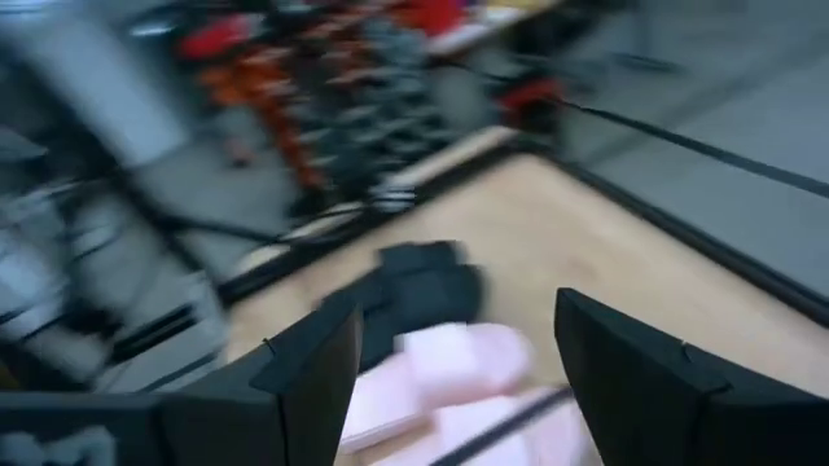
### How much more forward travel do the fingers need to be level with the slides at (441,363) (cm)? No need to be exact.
26

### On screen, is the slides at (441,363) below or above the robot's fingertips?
below

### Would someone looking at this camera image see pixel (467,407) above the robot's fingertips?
no

